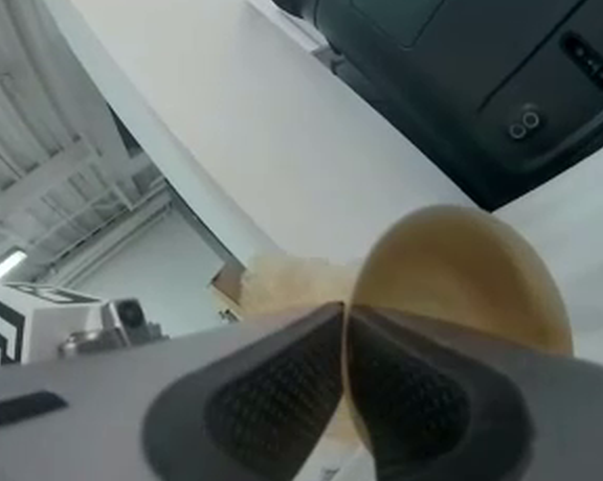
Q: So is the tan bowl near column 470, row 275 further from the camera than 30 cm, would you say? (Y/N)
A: N
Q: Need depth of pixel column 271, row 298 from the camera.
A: 15.6 cm
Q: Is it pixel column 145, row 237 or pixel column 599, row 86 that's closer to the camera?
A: pixel column 599, row 86
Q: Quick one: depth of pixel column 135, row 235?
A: 360.3 cm
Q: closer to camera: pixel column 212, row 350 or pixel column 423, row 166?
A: pixel column 212, row 350
